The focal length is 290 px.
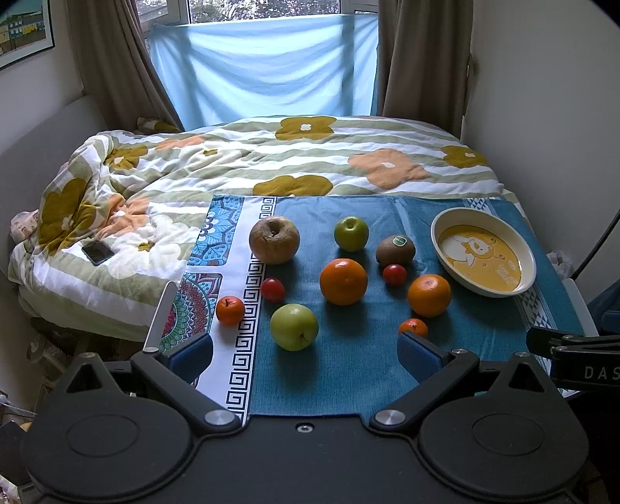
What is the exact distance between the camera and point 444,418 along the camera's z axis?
58 millimetres

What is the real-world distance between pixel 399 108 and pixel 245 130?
0.874m

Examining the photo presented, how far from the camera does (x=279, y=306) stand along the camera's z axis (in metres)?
0.388

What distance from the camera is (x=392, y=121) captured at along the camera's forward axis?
1247 mm

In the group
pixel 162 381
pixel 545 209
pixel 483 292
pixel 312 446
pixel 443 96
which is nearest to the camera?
pixel 312 446

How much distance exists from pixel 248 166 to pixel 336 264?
2.702 ft

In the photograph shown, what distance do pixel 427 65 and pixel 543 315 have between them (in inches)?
57.91

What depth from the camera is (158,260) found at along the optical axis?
0.715 meters

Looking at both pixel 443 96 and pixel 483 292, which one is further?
pixel 443 96

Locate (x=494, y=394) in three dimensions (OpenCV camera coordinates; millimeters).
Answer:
(54, 35, 63)

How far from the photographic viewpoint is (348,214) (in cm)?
51.5

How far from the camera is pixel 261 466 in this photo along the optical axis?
0.156 feet

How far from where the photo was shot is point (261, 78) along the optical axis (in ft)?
4.580

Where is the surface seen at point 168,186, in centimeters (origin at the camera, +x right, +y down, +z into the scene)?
(-52.4, -31.9, 98.9)

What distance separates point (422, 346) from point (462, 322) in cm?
29.3

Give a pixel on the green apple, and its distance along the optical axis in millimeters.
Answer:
(293,327), 316 millimeters

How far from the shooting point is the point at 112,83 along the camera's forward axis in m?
1.147

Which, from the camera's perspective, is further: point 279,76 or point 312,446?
point 279,76
